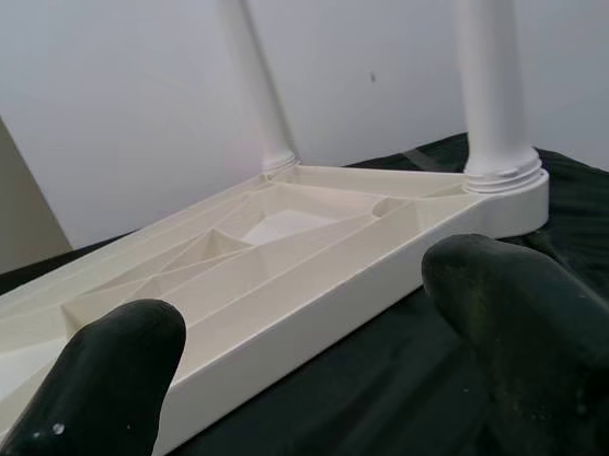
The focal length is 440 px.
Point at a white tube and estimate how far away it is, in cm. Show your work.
Location: (244, 48)
Opposite edges: (242, 88), (271, 80)
Apparent size = sqrt((271 - 242)^2 + (88 - 80)^2) = 30 px
Physical size ≈ 3.7 cm
Depth = focal length * physical size / apparent size = 440 * 3.7 / 30 = 54.3 cm
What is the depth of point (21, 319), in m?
0.363
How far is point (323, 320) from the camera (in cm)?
22.7
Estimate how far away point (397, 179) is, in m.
0.338
